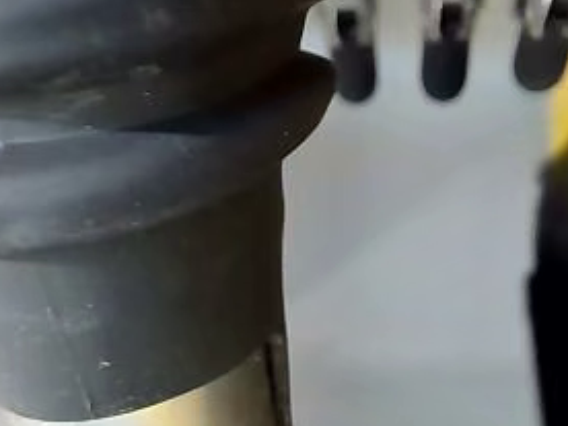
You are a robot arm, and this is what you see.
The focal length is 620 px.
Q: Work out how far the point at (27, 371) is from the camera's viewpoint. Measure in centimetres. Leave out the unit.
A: 6.6
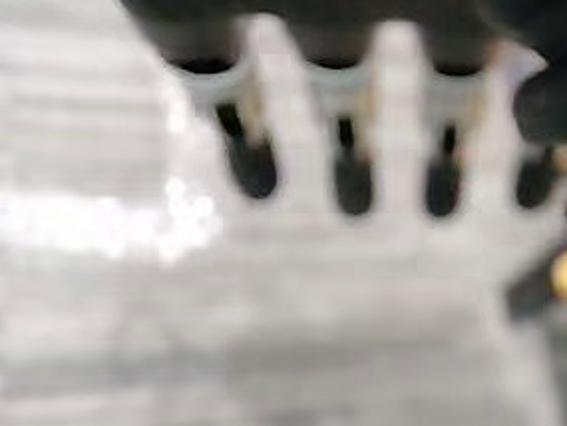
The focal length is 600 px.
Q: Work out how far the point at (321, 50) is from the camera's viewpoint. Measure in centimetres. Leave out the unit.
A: 11.4
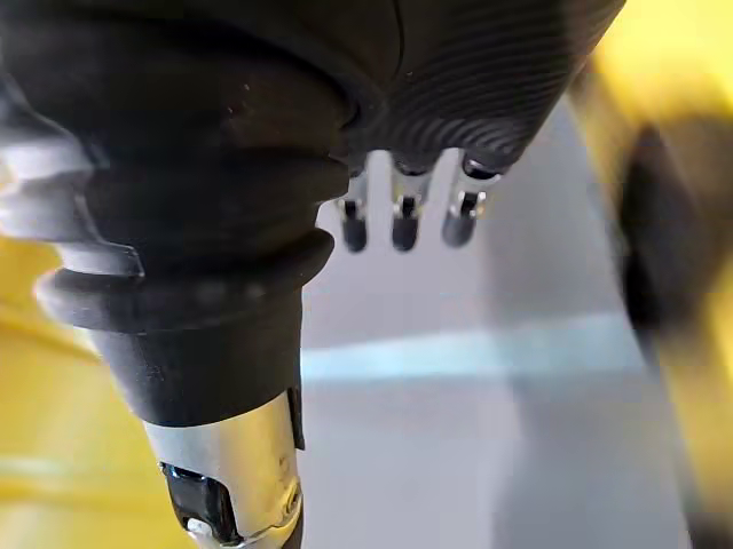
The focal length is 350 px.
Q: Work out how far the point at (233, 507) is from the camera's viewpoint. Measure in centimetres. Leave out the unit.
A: 6.9
